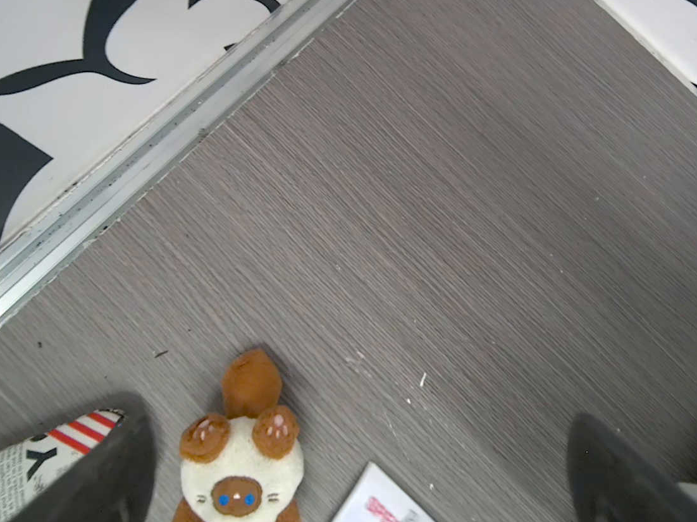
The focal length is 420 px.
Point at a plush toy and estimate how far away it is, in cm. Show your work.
Position in the image: (241, 456)
Edge pixels: (179, 451), (302, 457)
Apparent size = √((302 - 179)² + (457 - 451)²) = 123 px
True size ≈ 7.4 cm
Depth = focal length × true size / apparent size = 420 × 7.4 / 123 = 25.3 cm
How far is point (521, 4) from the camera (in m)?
0.421
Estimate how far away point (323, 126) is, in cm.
35.8
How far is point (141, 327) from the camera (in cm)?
30.0
